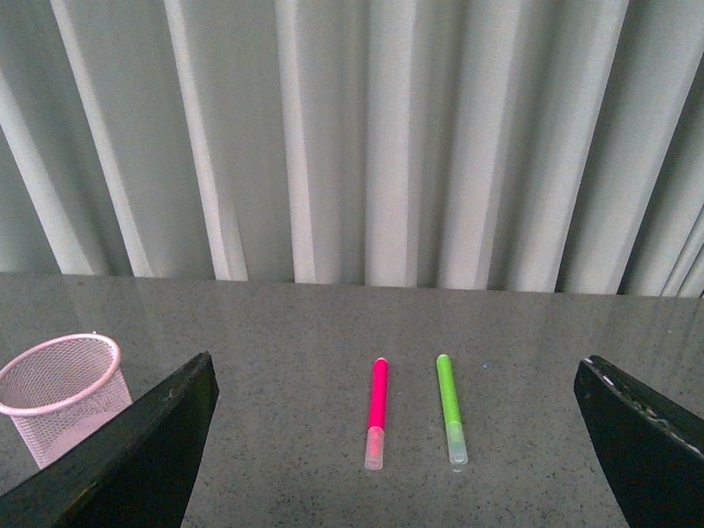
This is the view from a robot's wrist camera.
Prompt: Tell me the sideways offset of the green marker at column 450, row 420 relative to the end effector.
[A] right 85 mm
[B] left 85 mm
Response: A

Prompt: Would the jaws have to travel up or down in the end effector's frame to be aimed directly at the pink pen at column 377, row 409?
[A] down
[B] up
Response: A

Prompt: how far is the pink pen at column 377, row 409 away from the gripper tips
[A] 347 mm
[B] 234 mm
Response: A

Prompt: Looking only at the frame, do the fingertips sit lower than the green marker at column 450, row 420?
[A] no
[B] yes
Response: A

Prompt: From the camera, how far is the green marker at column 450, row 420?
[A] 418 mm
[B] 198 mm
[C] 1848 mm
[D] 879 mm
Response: A

